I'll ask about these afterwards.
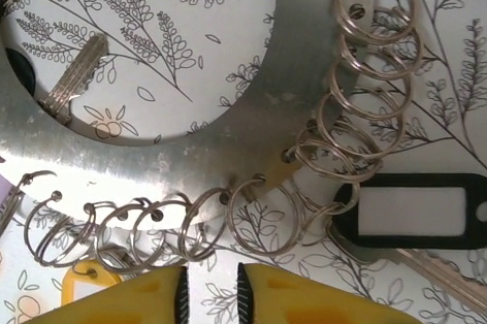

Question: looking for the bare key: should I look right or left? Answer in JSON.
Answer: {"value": "right"}

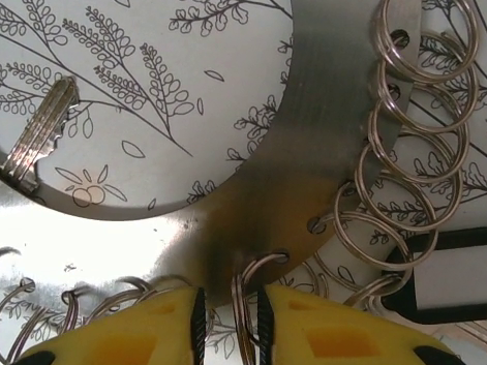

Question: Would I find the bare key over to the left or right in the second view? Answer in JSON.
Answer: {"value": "left"}

